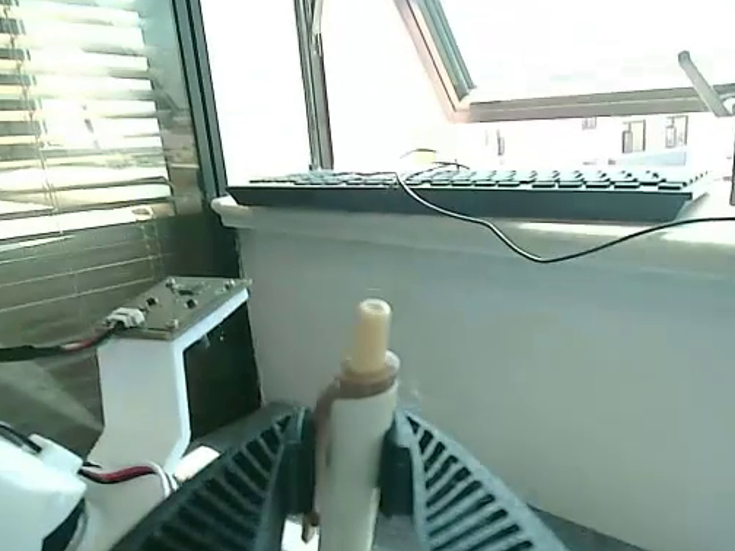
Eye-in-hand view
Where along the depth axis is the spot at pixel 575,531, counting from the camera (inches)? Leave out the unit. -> 21.9
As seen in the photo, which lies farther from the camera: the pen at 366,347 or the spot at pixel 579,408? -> spot at pixel 579,408
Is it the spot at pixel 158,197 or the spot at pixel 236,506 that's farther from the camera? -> spot at pixel 158,197
